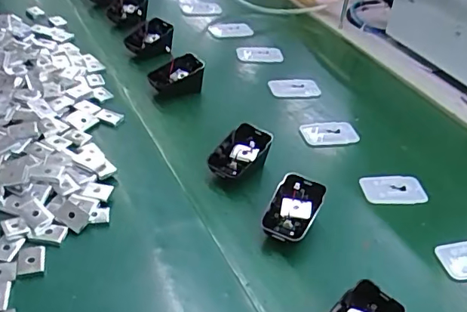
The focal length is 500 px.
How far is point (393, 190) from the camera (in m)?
0.551
